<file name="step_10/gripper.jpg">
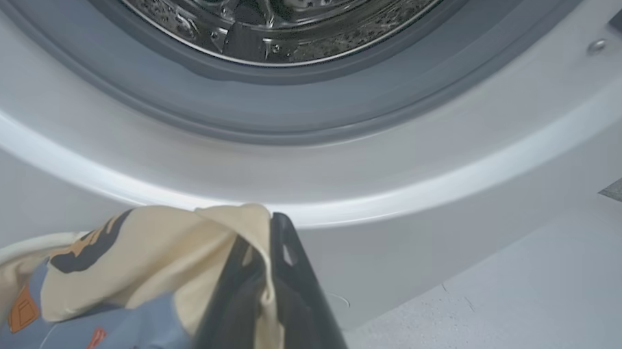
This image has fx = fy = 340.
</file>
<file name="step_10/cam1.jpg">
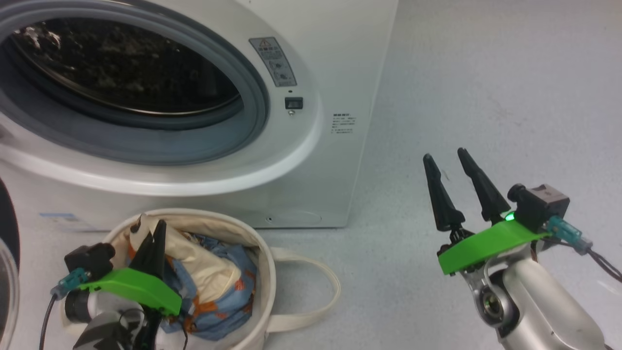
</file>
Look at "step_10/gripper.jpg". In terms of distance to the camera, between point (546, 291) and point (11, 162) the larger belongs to point (546, 291).
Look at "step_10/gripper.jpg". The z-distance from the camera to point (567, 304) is 83.5 cm.
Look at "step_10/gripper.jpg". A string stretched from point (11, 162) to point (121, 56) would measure 11.7 cm.
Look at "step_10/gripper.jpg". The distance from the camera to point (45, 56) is 18.3 cm.
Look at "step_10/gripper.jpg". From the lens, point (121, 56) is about 21.9 cm away.
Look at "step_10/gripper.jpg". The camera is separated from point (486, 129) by 24.3 cm.
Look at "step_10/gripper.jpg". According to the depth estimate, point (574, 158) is 23.9 cm from the camera.
